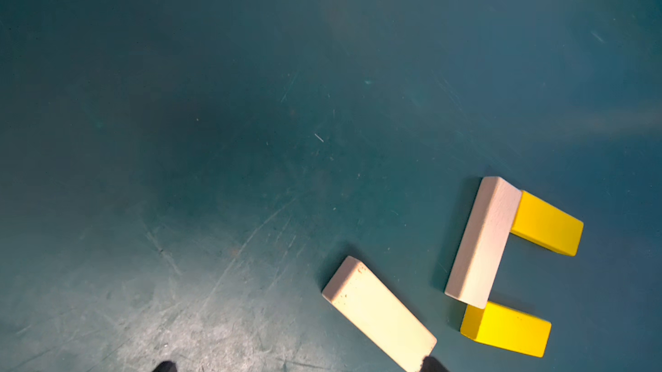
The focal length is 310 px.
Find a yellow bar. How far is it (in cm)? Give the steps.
Position in the image: (501, 327)
Edge pixels: (500, 347), (511, 309)
Size in pixels = sqrt((511 - 500)^2 + (347 - 309)^2) = 40 px
Real size ≈ 2.8 cm
Distance = focal length * real size / size in pixels = 310 * 2.8 / 40 = 21.7 cm
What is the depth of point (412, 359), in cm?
19.9
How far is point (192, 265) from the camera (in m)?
0.154
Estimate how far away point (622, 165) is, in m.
0.303
